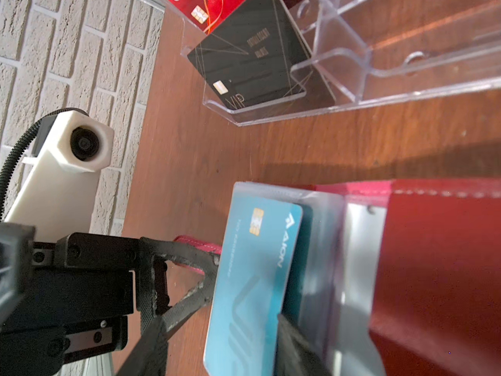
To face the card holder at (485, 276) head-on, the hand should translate 6 cm right and 4 cm up.
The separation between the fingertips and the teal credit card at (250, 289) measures 2 cm.
